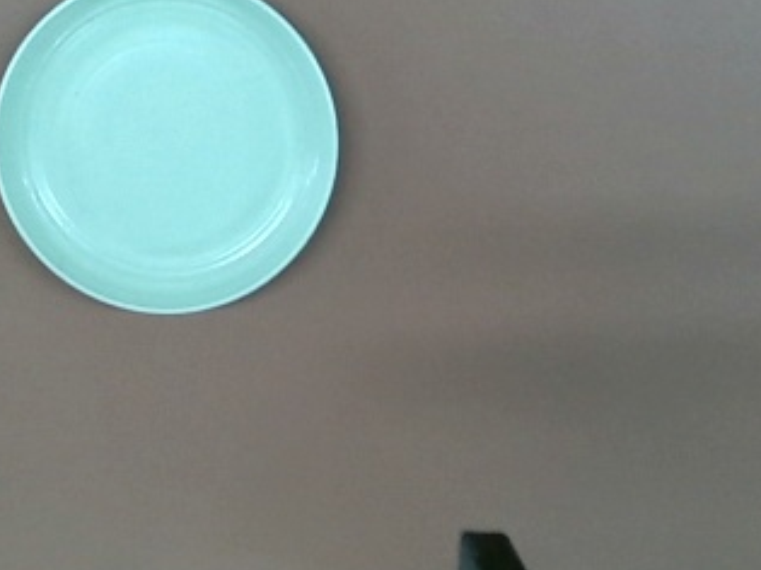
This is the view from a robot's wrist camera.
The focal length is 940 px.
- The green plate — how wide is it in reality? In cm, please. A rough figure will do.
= 20
